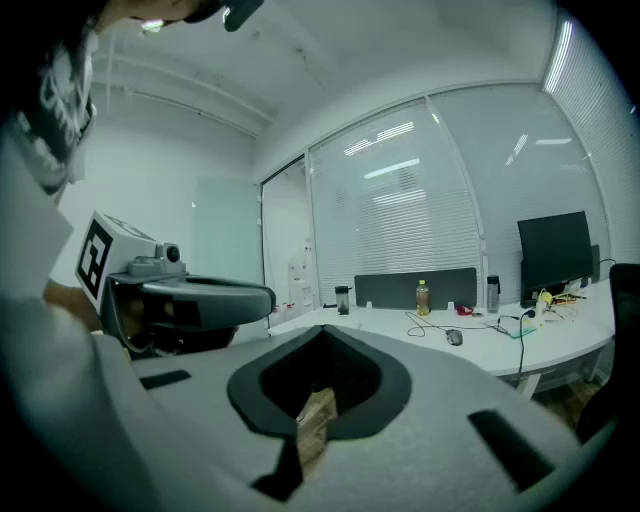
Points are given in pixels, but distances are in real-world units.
the point at (227, 211) distance from the point at (325, 160) ... 1.33 m
depth at the point at (227, 211) ... 1.69 m
the point at (348, 255) range from camera ... 1.20 m
camera depth of the point at (348, 243) ... 1.20 m
the point at (325, 160) range from camera ... 1.37 m
3D dist the point at (348, 255) to the point at (348, 243) ... 0.10 m
distance camera to the point at (385, 248) ... 1.03 m
